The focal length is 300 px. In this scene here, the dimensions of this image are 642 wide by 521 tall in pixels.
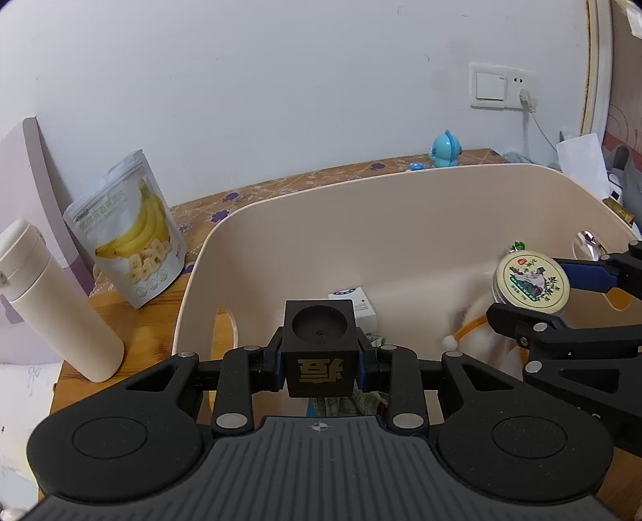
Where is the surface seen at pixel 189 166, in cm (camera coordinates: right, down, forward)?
(-21.9, -16.1, 45.0)

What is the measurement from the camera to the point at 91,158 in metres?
0.391

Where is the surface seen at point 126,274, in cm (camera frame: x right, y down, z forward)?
(-21.8, 1.3, 28.7)

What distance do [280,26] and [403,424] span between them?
469mm

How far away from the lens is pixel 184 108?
38.5 centimetres

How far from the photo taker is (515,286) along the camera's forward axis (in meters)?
0.142

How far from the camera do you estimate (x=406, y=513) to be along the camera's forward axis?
3.5cm

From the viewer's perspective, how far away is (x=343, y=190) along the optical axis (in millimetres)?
207

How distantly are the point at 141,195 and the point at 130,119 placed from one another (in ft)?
0.662

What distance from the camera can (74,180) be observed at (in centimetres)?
40.5

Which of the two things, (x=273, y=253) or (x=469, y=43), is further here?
(x=469, y=43)

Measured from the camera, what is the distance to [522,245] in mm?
230

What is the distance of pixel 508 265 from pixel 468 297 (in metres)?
0.104

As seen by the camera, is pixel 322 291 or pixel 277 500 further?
pixel 322 291

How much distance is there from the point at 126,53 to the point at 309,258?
1.404 ft

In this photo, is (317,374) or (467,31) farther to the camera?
(467,31)

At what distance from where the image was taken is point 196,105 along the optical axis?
0.386 meters
